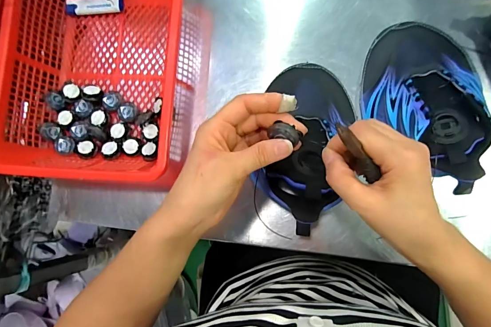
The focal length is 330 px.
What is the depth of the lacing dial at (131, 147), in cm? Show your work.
Edges: (121, 147), (140, 147)
Actual size ≈ 2.5 cm
Apparent size = 140 - 121 = 19 px
Depth = focal length × actual size / apparent size = 330 × 2.5 / 19 = 43.4 cm
